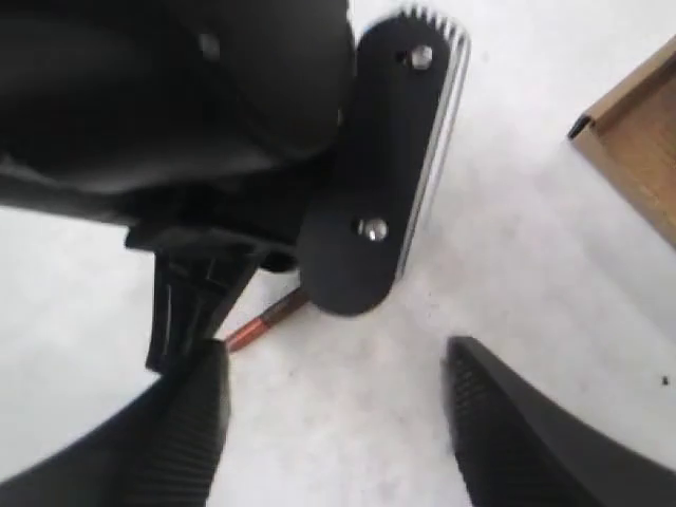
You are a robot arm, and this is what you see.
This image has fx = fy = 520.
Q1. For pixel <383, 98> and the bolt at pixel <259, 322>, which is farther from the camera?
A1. the bolt at pixel <259, 322>

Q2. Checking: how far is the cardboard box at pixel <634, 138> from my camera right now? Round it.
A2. 24 cm

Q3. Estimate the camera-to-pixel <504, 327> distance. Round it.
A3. 25 cm

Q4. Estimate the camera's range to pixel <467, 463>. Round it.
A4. 11 cm

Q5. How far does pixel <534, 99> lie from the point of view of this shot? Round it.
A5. 26 cm

